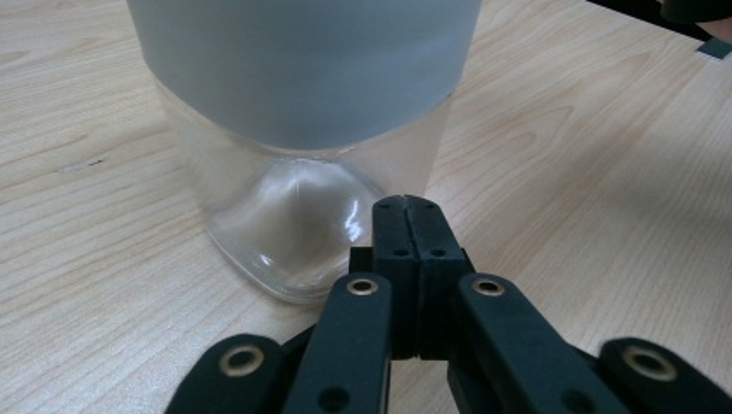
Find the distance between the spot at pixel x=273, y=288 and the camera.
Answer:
0.190 m
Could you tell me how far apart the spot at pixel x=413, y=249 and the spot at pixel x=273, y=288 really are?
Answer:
0.121 m
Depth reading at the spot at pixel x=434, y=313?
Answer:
0.084 m
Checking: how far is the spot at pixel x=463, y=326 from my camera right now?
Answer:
0.070 m
